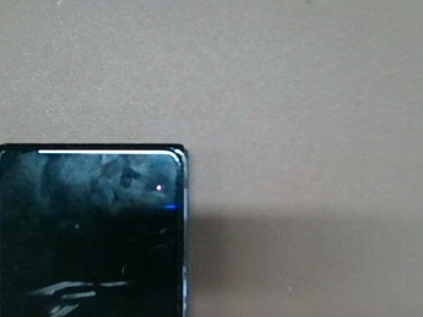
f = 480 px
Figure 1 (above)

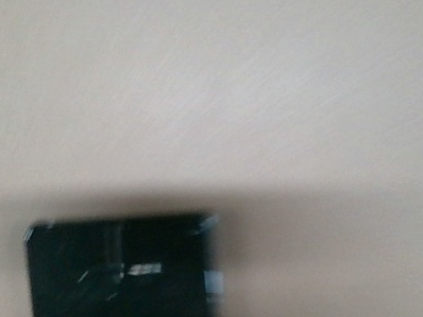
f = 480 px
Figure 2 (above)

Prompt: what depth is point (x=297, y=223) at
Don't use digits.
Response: eighteen centimetres

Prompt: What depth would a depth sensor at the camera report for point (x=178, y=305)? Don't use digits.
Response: seventeen centimetres

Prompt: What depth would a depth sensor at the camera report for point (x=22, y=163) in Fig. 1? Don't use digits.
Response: sixteen centimetres

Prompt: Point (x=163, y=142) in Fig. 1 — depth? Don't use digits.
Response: eighteen centimetres

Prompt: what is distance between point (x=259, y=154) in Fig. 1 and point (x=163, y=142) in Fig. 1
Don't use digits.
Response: four centimetres

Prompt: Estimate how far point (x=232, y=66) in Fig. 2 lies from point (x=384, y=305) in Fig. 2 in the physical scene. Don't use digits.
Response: eleven centimetres

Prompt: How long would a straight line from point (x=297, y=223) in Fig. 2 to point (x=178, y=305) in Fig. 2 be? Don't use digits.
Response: six centimetres

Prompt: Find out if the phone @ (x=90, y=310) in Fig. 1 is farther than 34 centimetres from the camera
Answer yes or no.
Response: no

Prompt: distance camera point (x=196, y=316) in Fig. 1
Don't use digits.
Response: eighteen centimetres

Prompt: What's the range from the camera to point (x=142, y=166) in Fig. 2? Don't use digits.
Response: nineteen centimetres

